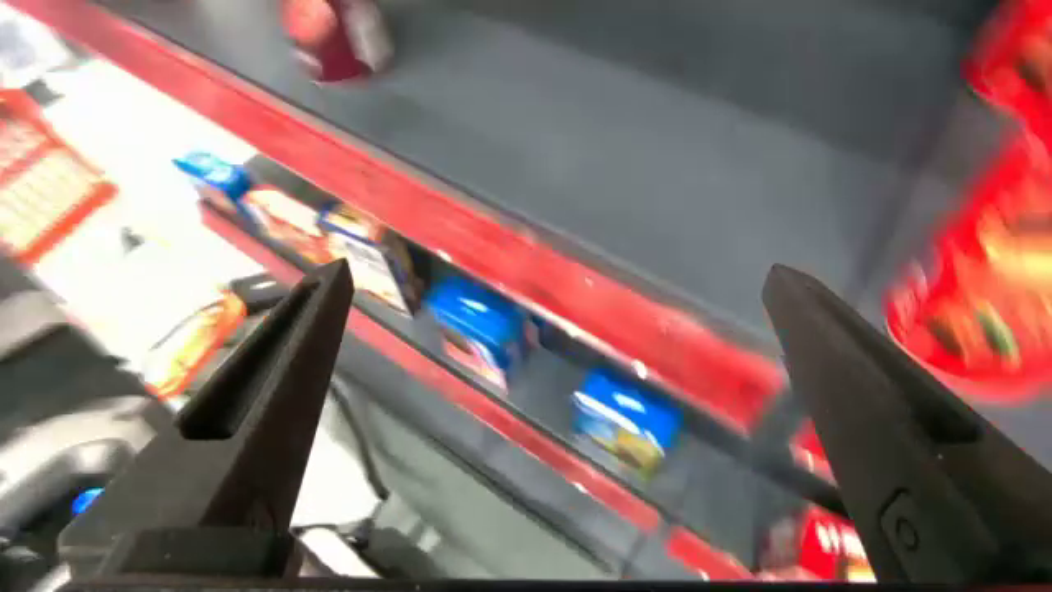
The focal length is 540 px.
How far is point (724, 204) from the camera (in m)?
0.293
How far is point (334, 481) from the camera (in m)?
1.198
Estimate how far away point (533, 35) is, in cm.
37.2
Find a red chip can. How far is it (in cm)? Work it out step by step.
Pixel: (337, 32)
Edges: (293, 41), (388, 41)
Size in pixels = 388 − 293 = 95 px
Real size ≈ 6.1 cm
Depth = focal length × real size / size in pixels = 540 × 6.1 / 95 = 34.7 cm
